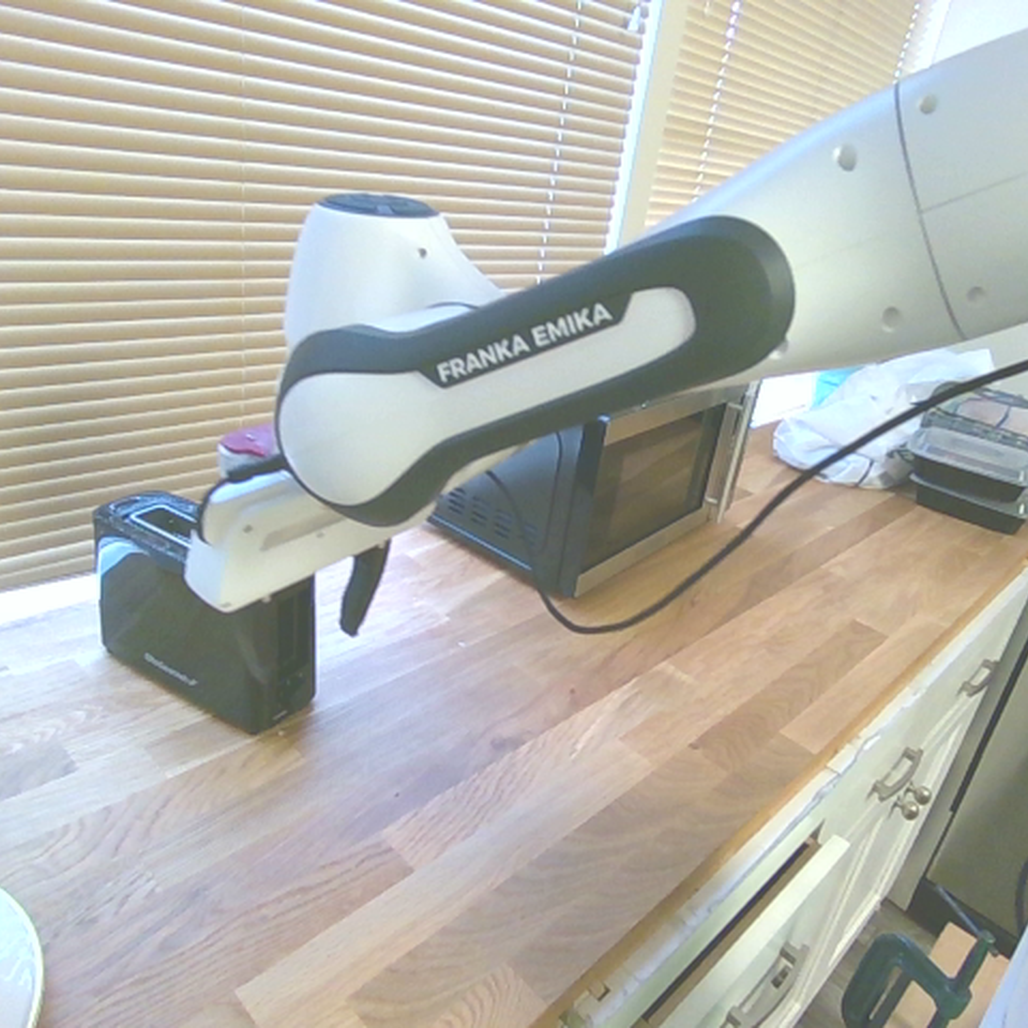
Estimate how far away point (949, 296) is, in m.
0.343
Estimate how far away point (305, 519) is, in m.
0.562
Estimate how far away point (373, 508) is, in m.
0.412
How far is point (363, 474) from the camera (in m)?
0.400
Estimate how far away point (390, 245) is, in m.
0.469
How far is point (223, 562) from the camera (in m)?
0.519
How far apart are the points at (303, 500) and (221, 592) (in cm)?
7.5
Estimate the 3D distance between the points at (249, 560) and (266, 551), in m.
0.013
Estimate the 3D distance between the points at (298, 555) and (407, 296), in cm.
19.5
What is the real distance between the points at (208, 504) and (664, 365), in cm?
30.1
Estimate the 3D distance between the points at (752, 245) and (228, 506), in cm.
34.5
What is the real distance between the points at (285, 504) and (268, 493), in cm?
1.2
